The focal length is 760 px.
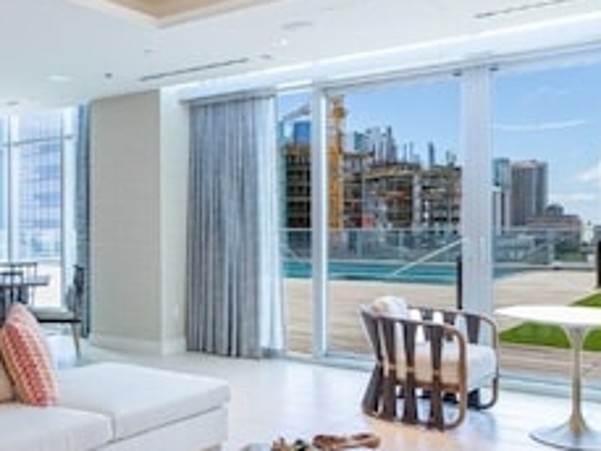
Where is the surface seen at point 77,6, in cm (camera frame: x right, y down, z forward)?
(-145, -141, 468)

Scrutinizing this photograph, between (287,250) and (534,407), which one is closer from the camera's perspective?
(534,407)

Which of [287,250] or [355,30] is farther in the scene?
[287,250]

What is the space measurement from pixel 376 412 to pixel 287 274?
2.58 m

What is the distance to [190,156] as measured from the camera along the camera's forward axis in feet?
26.2

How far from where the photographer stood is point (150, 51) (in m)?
5.97

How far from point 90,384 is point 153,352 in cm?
390

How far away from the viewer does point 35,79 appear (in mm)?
6829

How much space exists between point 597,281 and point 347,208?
7.38 feet

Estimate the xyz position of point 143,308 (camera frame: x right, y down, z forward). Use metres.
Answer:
(-1.70, 0.88, 7.83)

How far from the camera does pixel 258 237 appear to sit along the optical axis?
754 centimetres

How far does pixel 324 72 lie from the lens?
7.34 meters

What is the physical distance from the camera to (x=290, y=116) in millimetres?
7786

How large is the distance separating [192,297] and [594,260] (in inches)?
144

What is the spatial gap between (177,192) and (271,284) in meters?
1.39

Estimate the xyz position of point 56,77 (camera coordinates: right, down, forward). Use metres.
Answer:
(-2.29, -1.39, 6.75)

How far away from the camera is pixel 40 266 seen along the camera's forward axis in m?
9.44

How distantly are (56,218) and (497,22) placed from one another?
5.82 m

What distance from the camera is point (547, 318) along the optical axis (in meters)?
5.08

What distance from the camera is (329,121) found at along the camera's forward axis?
24.9 feet
